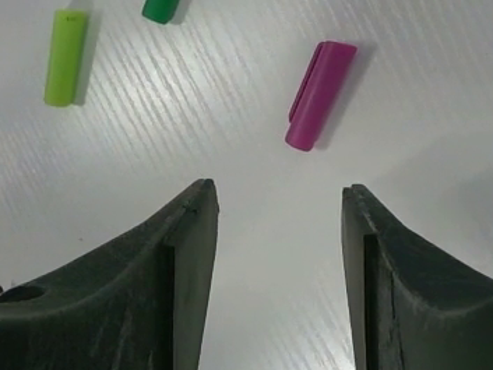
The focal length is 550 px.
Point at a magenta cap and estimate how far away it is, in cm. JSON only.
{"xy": [333, 60], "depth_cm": 19.2}
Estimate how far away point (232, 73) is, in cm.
21.4
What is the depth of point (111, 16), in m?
0.229
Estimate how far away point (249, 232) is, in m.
0.219
